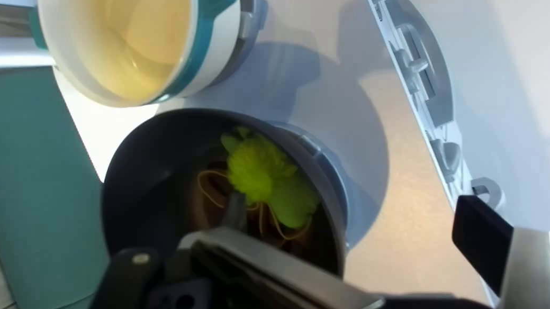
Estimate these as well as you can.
For pixel (438,204) and pixel (182,270), how much farther from the camera is the first?
A) 15.3 centimeters B) 8.0 centimeters
A) 15.3 centimeters

What depth does the camera see pixel (478,78) at?
A) 9.0 centimeters B) 32.1 centimeters C) 17.0 centimeters D) 60.7 centimeters
D) 60.7 centimeters

What is the Euclidean distance between pixel (438,204) and pixel (182,270)?
A) 29.7 centimeters B) 20.2 centimeters C) 13.8 centimeters
B) 20.2 centimeters

What's the z-distance of pixel (198,299) from the camera?
A) 32.3 centimeters B) 18.7 centimeters C) 10.8 centimeters D) 6.3 centimeters
C) 10.8 centimeters

How much further from the lens than pixel (114,74) is pixel (78,187)?
A) 61.0 centimeters B) 160.6 centimeters C) 99.0 centimeters
C) 99.0 centimeters

How far does pixel (198,299) sit from pixel (478,78)?
A) 217.7 centimeters B) 62.5 centimeters C) 116.6 centimeters D) 33.5 centimeters
B) 62.5 centimeters

Quick sanity check: pixel (117,251) more than 20 centimeters out from the camera?
A) Yes B) No
A) Yes

